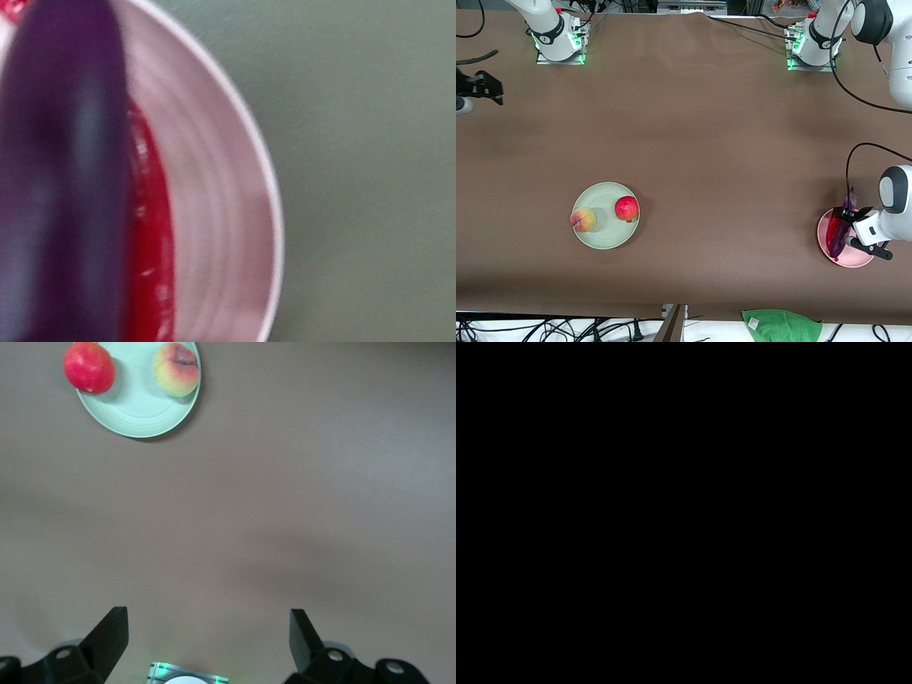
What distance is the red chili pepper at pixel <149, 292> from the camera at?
172 mm.
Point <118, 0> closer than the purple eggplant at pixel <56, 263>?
No.
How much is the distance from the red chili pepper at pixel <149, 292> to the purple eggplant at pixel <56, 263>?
51 mm.
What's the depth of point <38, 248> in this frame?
126 mm.
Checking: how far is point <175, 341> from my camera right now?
204 mm.
